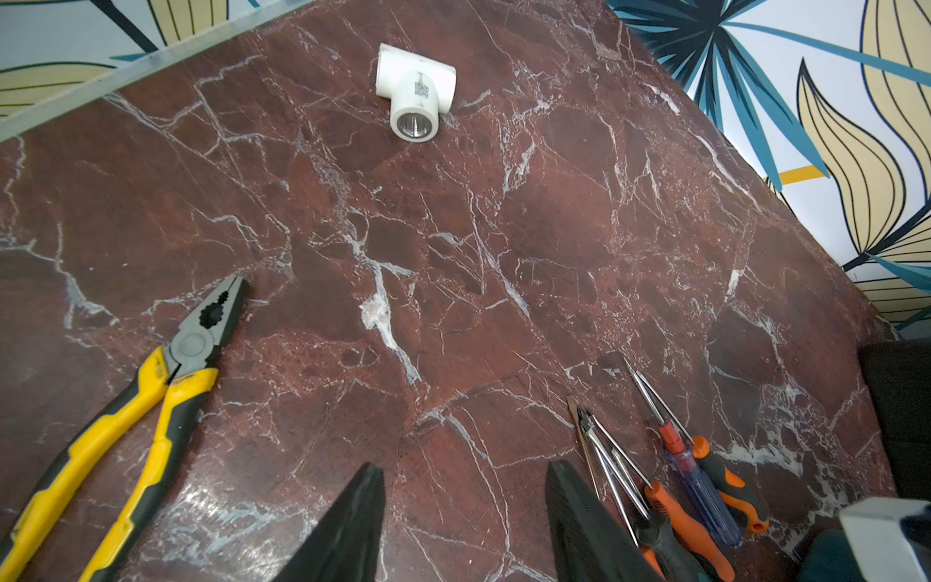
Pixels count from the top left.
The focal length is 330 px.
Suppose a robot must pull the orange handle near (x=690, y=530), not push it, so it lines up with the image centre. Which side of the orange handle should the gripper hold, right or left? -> left
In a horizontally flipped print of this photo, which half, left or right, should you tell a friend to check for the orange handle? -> left
